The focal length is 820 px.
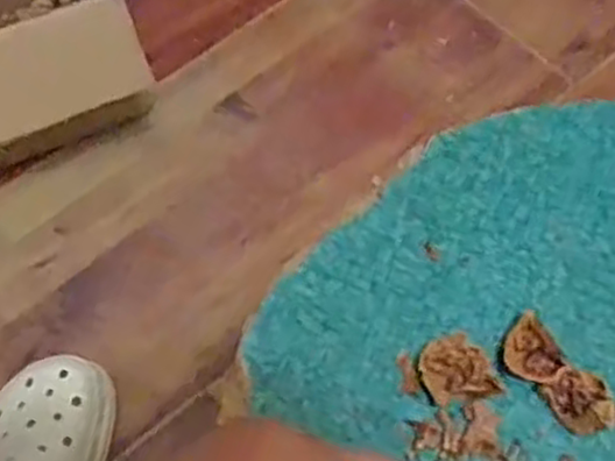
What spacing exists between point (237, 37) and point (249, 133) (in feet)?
0.426

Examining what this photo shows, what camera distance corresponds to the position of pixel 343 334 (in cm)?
28.0

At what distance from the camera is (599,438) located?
0.872 ft

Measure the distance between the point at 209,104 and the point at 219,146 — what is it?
51 mm

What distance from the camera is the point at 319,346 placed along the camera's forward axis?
0.912 feet

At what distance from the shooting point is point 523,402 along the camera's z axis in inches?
10.68

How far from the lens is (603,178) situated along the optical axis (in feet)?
1.012

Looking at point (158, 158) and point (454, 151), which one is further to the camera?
point (158, 158)

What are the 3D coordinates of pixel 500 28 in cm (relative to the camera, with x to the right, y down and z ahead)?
(21.4, -22.5, 91.9)

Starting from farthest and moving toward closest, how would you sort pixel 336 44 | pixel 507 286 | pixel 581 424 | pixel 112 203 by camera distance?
pixel 336 44, pixel 112 203, pixel 507 286, pixel 581 424

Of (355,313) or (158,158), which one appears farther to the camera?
(158,158)

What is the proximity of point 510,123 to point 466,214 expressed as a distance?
4.4cm

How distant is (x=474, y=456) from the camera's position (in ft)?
0.856

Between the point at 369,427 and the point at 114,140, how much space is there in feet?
2.149

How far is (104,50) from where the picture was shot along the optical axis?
0.703 meters

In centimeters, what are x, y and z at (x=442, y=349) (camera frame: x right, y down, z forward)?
(4.4, 3.9, 27.1)

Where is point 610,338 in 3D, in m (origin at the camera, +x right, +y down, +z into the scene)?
(0.103, 0.037, 0.283)

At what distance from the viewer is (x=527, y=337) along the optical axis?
0.274 metres

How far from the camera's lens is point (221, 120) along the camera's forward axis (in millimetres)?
875

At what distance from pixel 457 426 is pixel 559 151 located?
115 mm

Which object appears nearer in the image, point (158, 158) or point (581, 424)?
point (581, 424)

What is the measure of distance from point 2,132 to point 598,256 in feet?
1.792

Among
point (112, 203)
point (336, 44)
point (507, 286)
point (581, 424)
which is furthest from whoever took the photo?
point (336, 44)
